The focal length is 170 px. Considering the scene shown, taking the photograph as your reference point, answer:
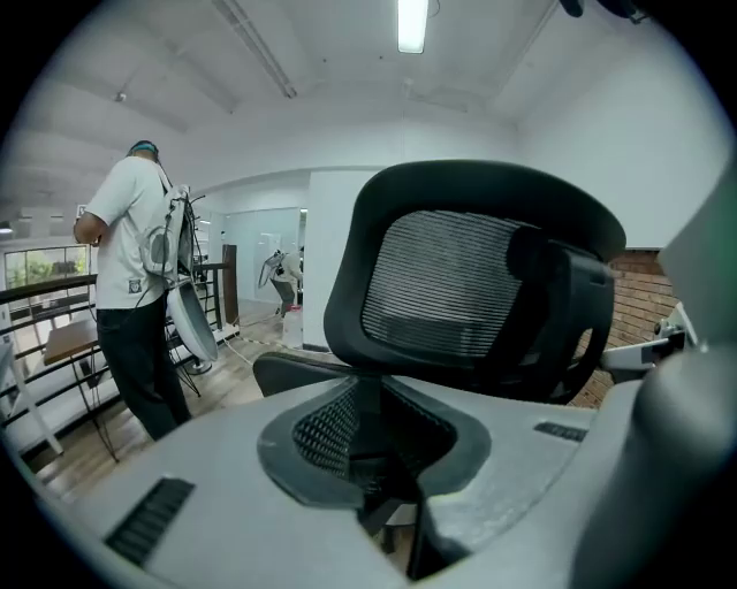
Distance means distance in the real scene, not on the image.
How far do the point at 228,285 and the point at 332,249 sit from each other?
1.687m

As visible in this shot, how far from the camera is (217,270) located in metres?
1.866

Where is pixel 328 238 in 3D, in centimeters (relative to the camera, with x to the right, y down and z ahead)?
(-44.5, -58.9, 183.8)

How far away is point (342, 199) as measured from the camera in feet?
5.746

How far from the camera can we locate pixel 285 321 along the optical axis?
2.102 meters

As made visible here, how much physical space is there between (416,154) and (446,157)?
0.331 metres

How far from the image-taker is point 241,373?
56.16 inches

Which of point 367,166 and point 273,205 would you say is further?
point 273,205

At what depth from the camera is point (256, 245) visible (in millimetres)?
3928

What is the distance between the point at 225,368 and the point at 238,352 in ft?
1.163

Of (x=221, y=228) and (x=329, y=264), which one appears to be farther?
(x=221, y=228)

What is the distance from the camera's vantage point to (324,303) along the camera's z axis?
1.968m

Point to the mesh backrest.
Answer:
(461,288)

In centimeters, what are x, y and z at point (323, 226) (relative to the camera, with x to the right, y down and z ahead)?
(-51.2, -73.3, 182.1)

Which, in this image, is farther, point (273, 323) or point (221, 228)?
point (221, 228)

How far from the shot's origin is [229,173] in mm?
1741

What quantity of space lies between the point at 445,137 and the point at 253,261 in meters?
4.705

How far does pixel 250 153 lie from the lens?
1.678 meters
